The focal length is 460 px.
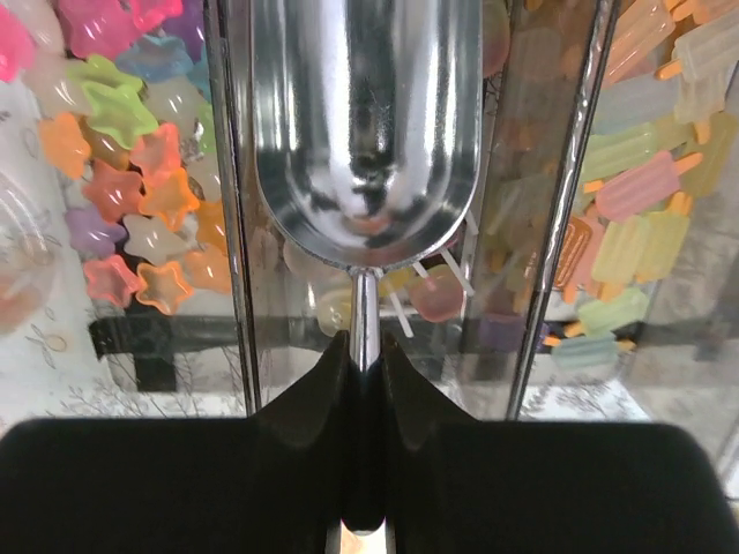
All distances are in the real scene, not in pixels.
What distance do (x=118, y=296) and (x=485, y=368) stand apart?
0.517 feet

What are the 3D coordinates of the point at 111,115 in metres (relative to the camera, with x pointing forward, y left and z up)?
(0.140, 0.081, 0.052)

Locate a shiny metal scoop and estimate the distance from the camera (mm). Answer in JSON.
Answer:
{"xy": [363, 115], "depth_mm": 116}

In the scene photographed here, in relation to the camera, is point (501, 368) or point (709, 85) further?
point (501, 368)

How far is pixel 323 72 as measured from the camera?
0.114 meters

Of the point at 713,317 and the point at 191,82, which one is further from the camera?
the point at 713,317

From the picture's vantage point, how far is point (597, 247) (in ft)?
0.569

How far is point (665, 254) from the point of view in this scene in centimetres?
17.7

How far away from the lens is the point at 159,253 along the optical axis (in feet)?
0.551

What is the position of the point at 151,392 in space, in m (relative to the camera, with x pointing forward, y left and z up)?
(0.205, 0.099, -0.050)

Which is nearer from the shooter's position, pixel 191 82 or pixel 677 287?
pixel 191 82

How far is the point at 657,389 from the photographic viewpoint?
0.731 ft

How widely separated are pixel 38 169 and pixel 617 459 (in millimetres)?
190

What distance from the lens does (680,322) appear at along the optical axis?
0.670 feet

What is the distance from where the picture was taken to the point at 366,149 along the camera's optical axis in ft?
0.380

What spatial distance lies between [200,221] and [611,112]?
148 millimetres

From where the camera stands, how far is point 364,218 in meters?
0.119

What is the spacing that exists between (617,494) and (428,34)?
4.42 inches
